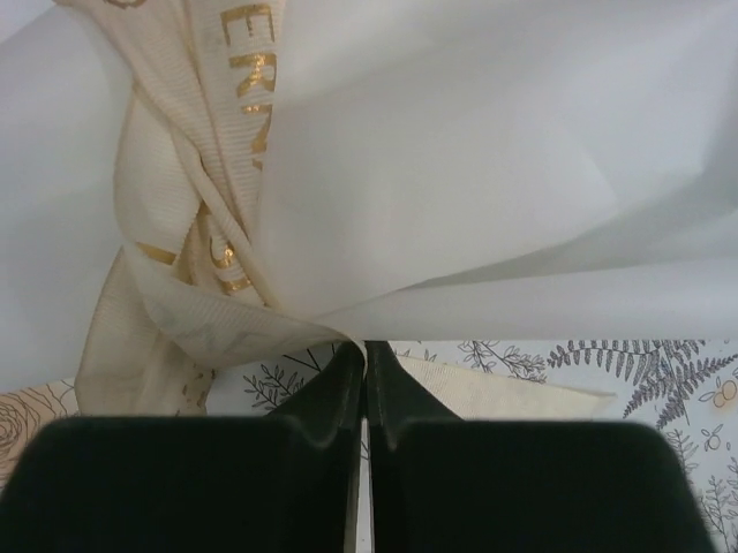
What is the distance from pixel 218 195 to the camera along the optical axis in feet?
0.365

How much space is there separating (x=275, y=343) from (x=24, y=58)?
9.5 centimetres

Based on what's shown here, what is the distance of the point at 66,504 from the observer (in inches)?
1.22

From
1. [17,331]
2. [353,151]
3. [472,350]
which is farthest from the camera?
[472,350]

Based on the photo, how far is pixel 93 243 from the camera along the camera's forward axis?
0.132m

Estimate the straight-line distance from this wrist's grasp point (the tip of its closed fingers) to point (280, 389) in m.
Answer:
0.033

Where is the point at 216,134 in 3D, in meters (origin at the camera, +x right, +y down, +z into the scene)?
(-0.037, -0.036, 0.110)

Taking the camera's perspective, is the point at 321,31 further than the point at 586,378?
No

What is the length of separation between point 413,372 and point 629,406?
9.7 centimetres

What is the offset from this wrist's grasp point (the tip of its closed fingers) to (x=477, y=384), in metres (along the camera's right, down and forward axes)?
(0.042, 0.019, 0.020)

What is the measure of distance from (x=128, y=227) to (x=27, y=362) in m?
0.062

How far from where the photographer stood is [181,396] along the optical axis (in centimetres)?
13.4

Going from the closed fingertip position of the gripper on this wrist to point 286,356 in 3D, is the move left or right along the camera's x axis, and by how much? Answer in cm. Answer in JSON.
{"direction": "left", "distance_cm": 2.6}

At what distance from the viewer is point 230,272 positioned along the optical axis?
112 mm

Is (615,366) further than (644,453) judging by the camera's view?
Yes

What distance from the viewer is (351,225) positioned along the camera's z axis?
0.352 feet

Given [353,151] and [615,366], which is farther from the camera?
[615,366]

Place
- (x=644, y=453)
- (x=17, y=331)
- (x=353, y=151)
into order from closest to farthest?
(x=644, y=453) < (x=353, y=151) < (x=17, y=331)

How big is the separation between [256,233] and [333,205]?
2.1 centimetres

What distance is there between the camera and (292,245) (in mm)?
111

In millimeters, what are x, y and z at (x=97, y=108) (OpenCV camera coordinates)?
(-71, -45, 116)

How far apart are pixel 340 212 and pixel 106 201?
7.1 cm

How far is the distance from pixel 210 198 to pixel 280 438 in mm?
88

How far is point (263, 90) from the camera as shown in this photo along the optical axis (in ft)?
0.359

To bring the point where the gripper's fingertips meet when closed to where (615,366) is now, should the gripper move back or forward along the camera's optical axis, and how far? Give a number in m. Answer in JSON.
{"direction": "forward", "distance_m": 0.033}

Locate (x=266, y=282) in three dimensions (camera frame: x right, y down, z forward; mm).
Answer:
(-25, 0, 112)

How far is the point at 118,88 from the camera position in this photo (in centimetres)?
11.4
